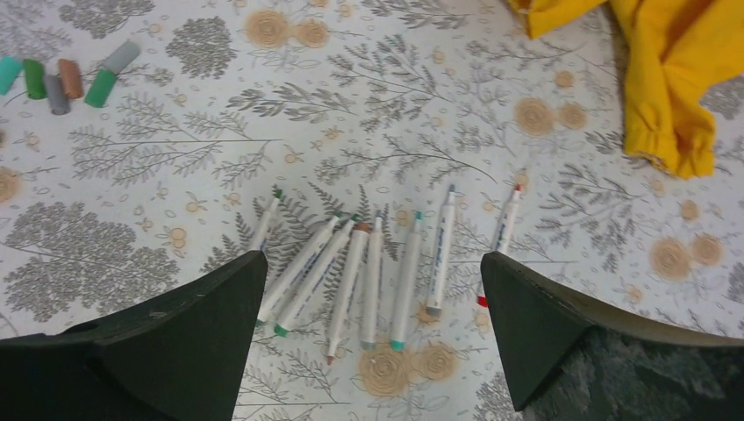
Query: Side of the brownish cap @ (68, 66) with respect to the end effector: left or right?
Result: Left
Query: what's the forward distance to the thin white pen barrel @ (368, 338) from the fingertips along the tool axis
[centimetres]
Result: 3.3 centimetres
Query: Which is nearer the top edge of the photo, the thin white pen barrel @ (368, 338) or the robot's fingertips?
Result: The robot's fingertips
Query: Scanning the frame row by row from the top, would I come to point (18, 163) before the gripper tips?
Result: Yes
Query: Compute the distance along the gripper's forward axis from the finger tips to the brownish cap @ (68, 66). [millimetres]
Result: 210 millimetres
